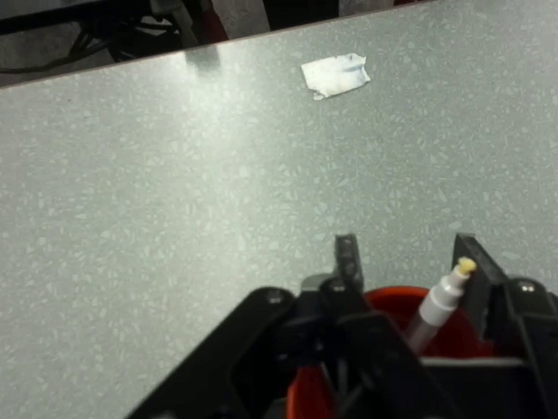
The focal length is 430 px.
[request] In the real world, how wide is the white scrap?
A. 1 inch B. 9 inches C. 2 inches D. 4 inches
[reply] A
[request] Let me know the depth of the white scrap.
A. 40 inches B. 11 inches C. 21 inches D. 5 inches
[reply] B
